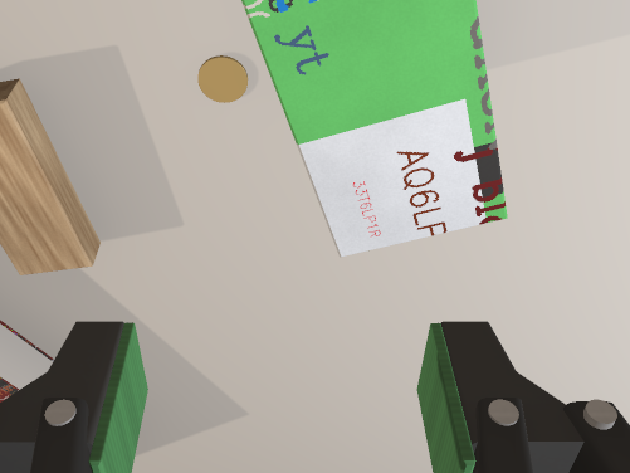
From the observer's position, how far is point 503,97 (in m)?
0.300

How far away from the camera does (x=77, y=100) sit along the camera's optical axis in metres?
0.295

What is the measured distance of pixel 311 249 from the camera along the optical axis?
0.358 metres

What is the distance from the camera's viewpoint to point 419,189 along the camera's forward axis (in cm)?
20.7

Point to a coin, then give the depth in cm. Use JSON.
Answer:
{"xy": [223, 79], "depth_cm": 28.8}

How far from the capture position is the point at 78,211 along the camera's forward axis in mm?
328

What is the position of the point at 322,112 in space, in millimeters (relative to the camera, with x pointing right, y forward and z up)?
(2, 189, 35)

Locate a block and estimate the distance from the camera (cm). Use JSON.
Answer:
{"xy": [13, 175], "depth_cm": 29.7}

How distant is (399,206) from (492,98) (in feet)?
0.378

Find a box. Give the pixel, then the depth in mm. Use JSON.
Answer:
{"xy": [379, 82], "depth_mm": 183}

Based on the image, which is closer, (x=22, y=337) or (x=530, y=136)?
(x=530, y=136)

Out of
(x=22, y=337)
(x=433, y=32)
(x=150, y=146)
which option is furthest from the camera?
(x=22, y=337)

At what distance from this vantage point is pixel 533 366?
0.428m

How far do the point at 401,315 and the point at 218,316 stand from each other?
0.109m

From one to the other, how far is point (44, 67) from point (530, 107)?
0.216 meters

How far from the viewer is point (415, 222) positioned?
21.6 cm

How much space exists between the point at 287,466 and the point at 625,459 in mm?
437

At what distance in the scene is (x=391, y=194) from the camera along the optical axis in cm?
20.8

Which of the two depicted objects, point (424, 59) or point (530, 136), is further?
point (530, 136)

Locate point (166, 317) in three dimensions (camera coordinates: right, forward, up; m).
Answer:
(-0.089, 0.392, -0.049)
